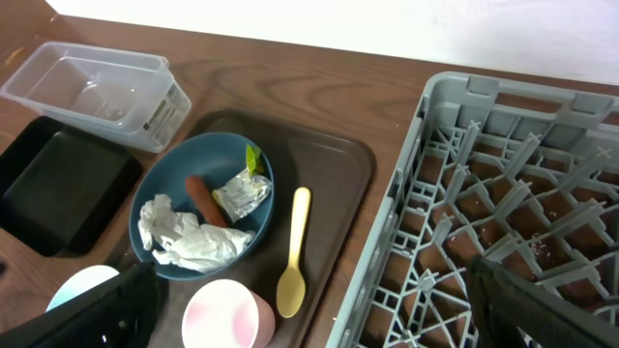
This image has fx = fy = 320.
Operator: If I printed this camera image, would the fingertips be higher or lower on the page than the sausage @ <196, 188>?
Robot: Lower
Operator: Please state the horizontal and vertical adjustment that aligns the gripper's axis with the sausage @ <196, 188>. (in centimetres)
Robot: Left: 15.3 centimetres, down: 12.9 centimetres
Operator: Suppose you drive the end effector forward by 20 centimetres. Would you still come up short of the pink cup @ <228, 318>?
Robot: Nope
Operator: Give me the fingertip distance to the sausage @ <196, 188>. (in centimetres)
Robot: 37.1 centimetres
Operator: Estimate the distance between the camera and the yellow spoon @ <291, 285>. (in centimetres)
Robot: 36.5 centimetres
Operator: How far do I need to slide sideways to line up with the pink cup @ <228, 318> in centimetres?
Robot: Left: 7.4 centimetres
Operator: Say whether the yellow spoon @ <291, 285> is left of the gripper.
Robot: Yep
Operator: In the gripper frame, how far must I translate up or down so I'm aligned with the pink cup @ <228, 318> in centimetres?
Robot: Down: 17.5 centimetres
